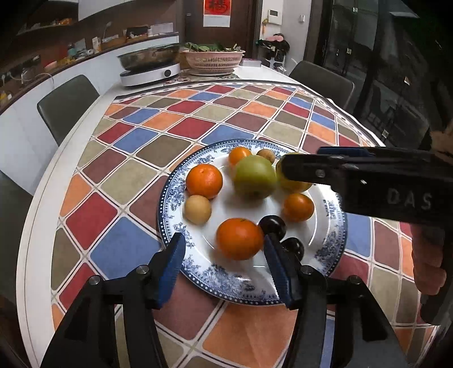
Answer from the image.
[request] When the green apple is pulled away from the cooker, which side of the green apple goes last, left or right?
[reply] Left.
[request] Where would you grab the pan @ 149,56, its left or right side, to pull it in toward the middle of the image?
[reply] Right.
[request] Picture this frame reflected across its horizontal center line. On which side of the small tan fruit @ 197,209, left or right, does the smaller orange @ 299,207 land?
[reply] Right.
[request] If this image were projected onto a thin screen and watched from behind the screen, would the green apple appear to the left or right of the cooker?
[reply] Left.
